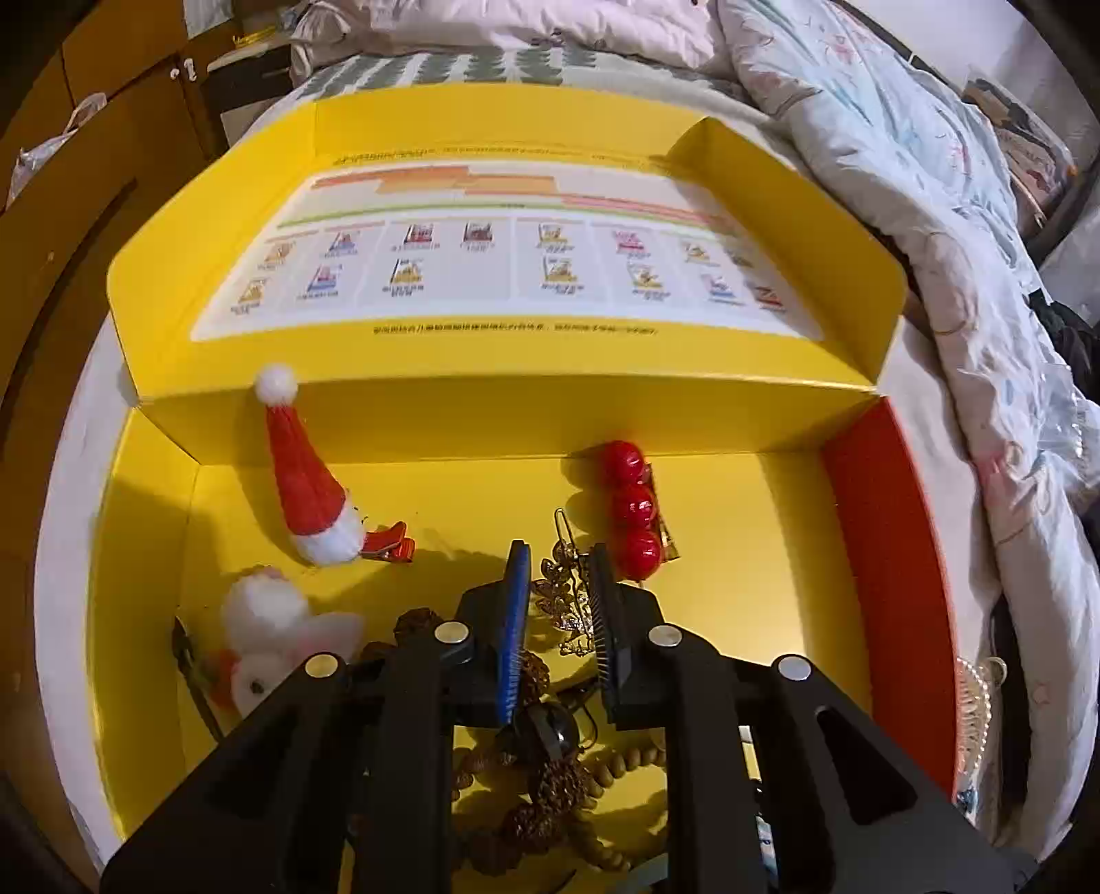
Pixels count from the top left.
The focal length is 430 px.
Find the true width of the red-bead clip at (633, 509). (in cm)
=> 1.9 centimetres
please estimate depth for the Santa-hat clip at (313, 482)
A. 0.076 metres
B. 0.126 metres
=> B
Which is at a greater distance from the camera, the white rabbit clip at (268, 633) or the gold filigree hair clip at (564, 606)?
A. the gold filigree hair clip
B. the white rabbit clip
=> A
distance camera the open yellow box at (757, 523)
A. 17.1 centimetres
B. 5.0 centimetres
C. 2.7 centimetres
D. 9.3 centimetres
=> A
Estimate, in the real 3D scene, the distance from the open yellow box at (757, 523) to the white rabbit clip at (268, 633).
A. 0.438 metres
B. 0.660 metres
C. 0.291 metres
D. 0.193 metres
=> D
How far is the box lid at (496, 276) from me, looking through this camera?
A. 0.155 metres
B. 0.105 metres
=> A
